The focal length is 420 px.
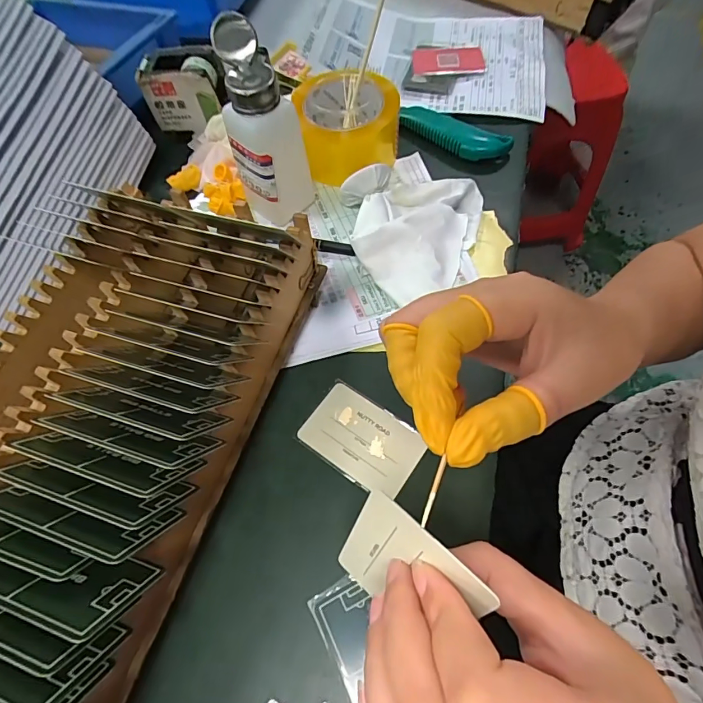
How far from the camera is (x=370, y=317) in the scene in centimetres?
36.0

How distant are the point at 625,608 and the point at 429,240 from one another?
32.3cm

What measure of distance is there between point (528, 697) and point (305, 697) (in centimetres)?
18.5

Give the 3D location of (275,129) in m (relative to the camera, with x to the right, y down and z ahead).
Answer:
(-0.063, -0.183, 0.348)

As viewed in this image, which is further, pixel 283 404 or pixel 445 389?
pixel 283 404

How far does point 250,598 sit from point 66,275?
26.5 cm

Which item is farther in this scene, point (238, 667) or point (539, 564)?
point (539, 564)

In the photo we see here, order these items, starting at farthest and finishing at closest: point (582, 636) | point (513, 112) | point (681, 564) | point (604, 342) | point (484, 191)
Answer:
point (513, 112), point (484, 191), point (681, 564), point (604, 342), point (582, 636)

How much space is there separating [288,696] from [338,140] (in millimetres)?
435

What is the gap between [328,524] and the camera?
0.945 ft

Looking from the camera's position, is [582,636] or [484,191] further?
[484,191]

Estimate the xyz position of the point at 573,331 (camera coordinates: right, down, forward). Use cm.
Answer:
(9.2, -0.8, 17.5)

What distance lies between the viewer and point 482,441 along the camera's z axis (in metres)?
0.157

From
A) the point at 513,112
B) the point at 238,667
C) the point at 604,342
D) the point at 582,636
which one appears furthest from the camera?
the point at 513,112

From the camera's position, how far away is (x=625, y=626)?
30.8 centimetres

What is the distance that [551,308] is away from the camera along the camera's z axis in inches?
6.77

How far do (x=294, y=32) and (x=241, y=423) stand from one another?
607 mm

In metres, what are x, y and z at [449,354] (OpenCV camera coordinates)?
(0.038, 0.001, 0.161)

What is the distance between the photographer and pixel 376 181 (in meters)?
0.393

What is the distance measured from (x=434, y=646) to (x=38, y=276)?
0.336 m

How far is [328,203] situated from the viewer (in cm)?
42.4

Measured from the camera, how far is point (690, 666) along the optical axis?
0.909ft

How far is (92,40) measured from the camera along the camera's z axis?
0.527m
